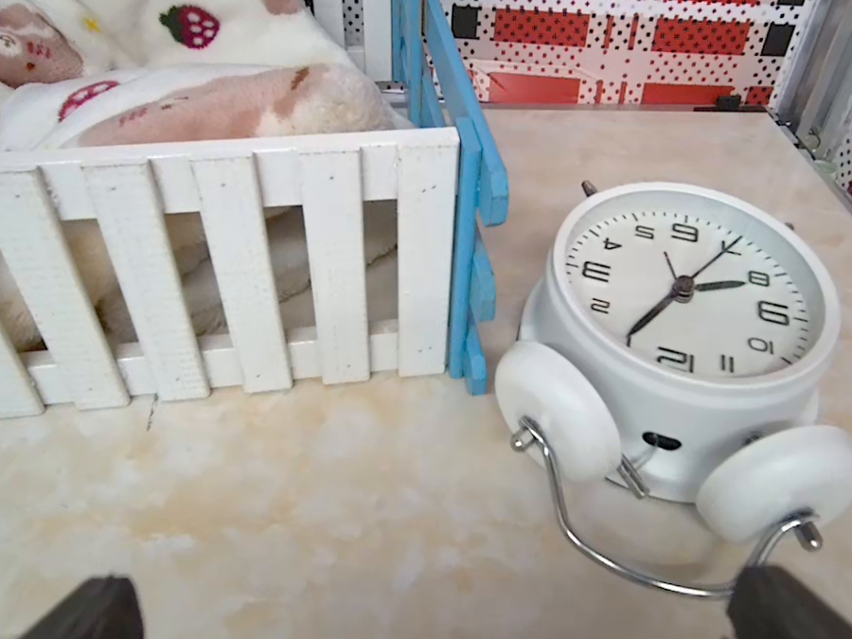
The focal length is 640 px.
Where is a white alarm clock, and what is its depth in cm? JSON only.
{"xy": [682, 322], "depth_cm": 23.0}
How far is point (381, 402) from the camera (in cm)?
25.6
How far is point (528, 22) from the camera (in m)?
0.452
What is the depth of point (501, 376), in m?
0.215
